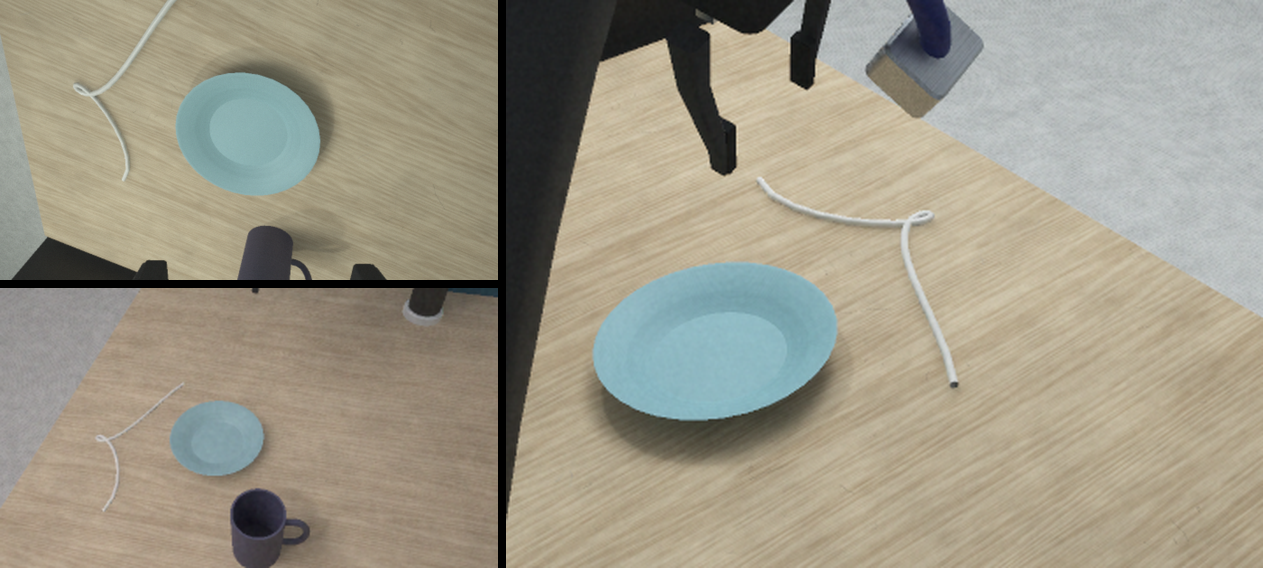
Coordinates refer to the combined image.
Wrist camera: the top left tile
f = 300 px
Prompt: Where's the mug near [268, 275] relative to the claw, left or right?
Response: Right.

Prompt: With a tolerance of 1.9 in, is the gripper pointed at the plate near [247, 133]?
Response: Yes.

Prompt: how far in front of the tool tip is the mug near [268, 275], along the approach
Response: 229 mm.

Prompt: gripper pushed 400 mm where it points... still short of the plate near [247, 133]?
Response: No.

